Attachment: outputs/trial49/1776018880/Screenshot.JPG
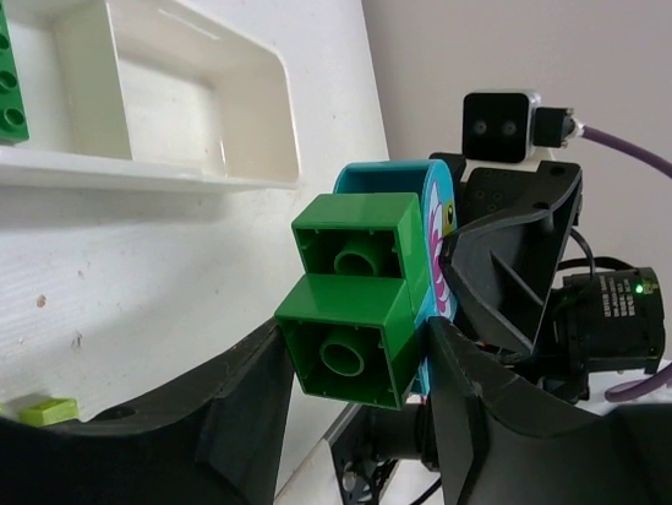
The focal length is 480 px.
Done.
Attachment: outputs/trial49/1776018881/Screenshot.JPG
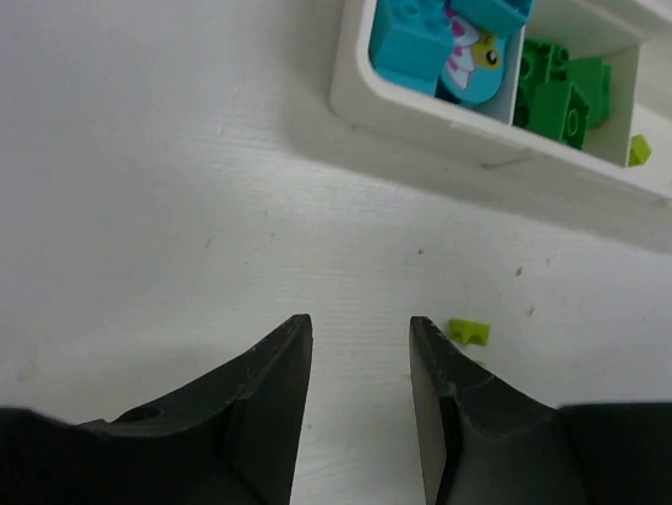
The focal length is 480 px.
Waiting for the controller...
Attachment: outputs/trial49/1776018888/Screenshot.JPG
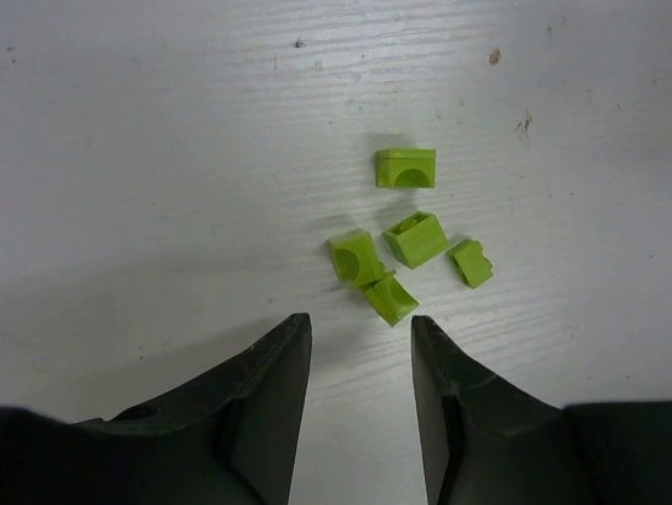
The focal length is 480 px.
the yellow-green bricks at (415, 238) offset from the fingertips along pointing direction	2.8 cm
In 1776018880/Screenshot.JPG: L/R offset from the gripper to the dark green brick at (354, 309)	0.3 cm left
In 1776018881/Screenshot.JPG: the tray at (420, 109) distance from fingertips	9.1 cm
